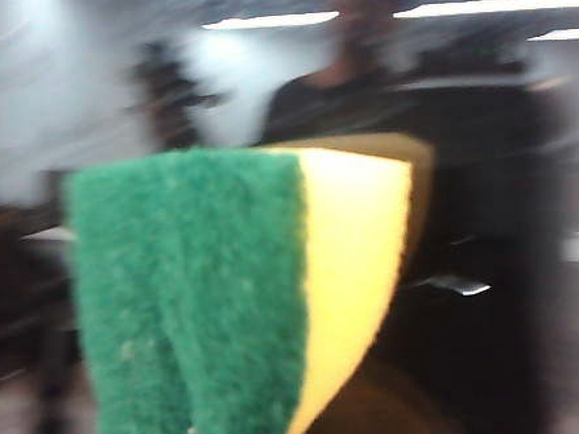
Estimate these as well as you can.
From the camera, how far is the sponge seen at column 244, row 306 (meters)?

0.083 meters

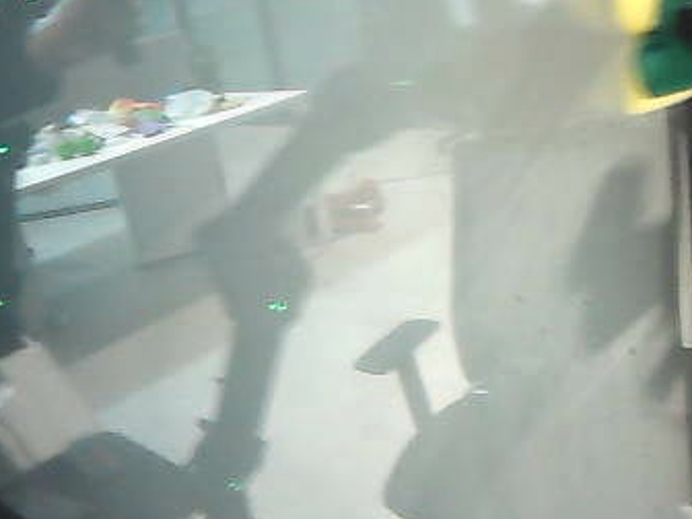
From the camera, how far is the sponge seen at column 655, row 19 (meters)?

0.627 meters

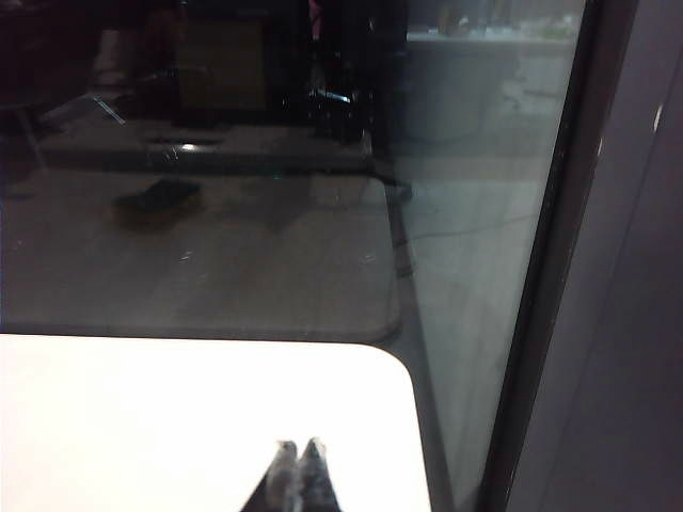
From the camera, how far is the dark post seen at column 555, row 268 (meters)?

0.387 meters

